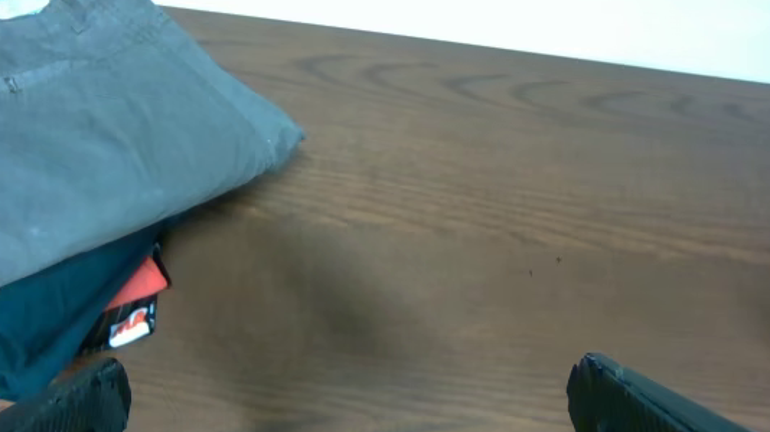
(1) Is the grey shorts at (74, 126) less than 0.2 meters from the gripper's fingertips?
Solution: Nope.
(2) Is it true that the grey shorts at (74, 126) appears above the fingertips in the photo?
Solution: Yep.
